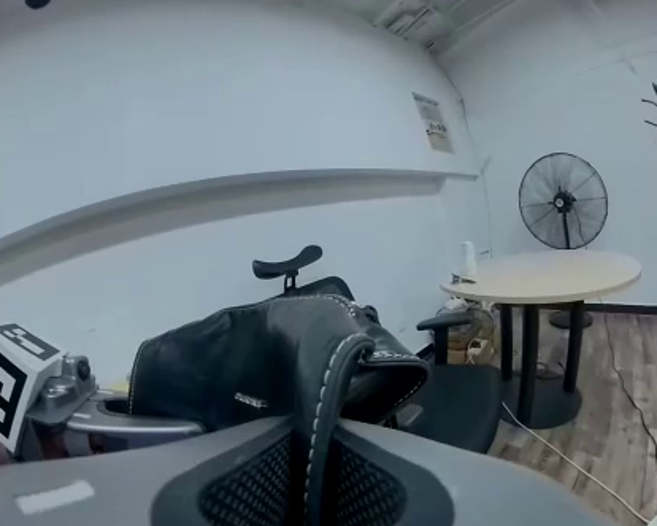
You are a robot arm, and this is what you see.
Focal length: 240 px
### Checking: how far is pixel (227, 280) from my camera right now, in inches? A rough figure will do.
Approximately 43 in

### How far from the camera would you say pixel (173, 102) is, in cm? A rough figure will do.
Approximately 92 cm

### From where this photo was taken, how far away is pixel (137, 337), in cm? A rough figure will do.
Approximately 85 cm

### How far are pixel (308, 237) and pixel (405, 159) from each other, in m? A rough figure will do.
Approximately 0.91 m

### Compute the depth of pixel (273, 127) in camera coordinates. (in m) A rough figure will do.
Approximately 1.16 m

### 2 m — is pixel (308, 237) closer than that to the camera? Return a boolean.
True

